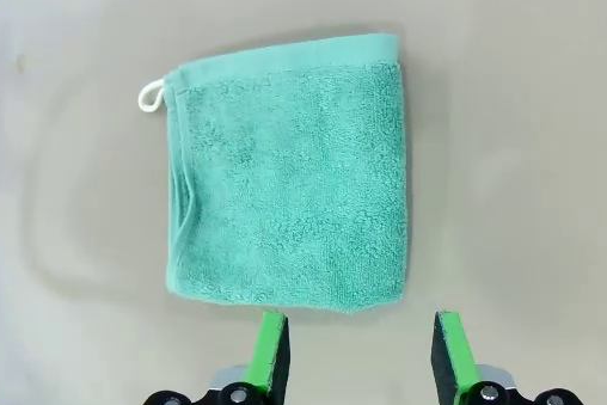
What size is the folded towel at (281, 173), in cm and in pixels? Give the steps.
Real size ≈ 18.4 cm
Opposite edges: (266, 46), (297, 306)
Size in the image = √((297 − 266)² + (306 − 46)²) = 262 px
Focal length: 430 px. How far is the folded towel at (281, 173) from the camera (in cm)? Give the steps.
Depth = focal length × real size / size in the image = 430 × 18.4 / 262 = 30.2 cm
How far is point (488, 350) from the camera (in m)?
0.299
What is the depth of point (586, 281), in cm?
27.4
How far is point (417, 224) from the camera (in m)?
0.293
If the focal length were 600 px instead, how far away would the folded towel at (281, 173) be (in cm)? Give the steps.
Depth = focal length × real size / size in the image = 600 × 18.4 / 262 = 42.1 cm
